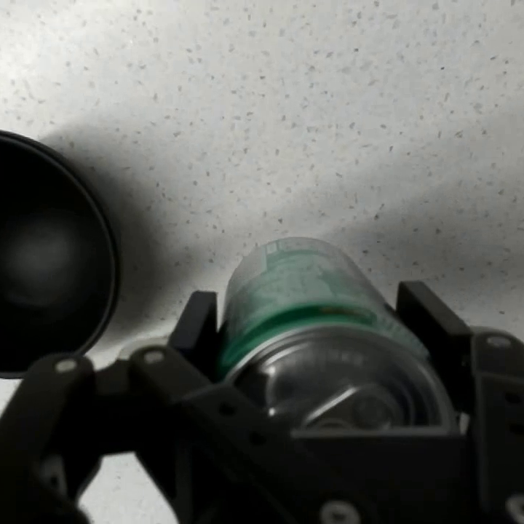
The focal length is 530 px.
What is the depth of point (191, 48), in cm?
26.7
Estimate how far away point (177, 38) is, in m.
0.267
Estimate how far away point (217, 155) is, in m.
0.281
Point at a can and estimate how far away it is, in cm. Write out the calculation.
Position in the image: (323, 357)
Edges: (222, 329), (416, 338)
Apparent span = √((416 - 222)² + (338 - 329)²) = 194 px
Real span ≈ 4.8 cm
Distance from the camera = focal length × real span / apparent span = 530 × 4.8 / 194 = 13.1 cm
